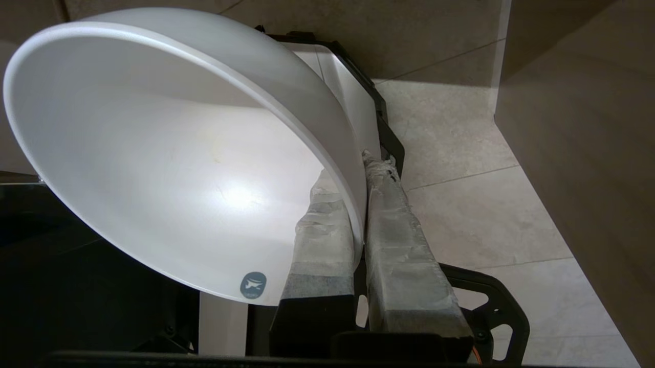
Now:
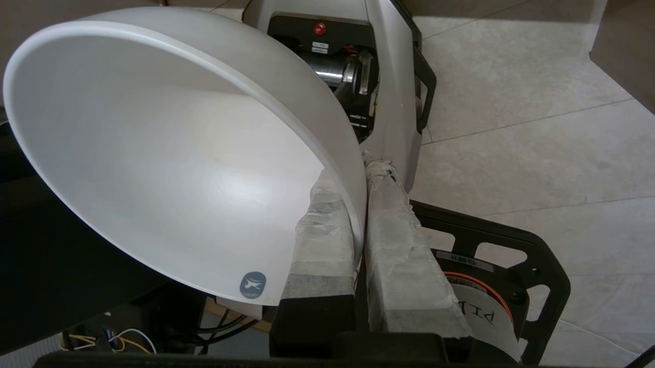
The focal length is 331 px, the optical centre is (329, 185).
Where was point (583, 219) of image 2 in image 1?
[515, 279]
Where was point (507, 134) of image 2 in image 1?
[429, 193]
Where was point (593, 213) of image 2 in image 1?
[524, 274]
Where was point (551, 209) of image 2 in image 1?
[483, 269]
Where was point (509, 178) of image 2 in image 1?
[438, 237]
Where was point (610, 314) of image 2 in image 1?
out of view
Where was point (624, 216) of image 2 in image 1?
[553, 276]
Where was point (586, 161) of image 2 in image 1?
[509, 221]
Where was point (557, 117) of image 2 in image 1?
[475, 177]
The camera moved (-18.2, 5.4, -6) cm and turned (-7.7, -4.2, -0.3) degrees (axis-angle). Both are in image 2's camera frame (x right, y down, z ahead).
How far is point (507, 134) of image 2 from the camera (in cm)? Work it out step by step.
In image 1: (429, 193)
Lens distortion: small
Corrected for the turn = (429, 193) rotated by (7.7, 4.2, 0.3) degrees = (457, 149)
Shift in x = 457 - 507 = -50 px
Pixels from centre = 457 - 329 = 128 px
Depth = (focal length · move right - pixels from centre · move ahead) / shift = (331 · (-18.2) - 128 · (-6)) / (-50) = (-6024.2 - (-768)) / (-50) = -5256.2 / (-50) = 105.1 cm
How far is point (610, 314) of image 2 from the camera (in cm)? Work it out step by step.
In image 1: out of view, so can't triangulate
Depth by eye ≈ 129.8 cm
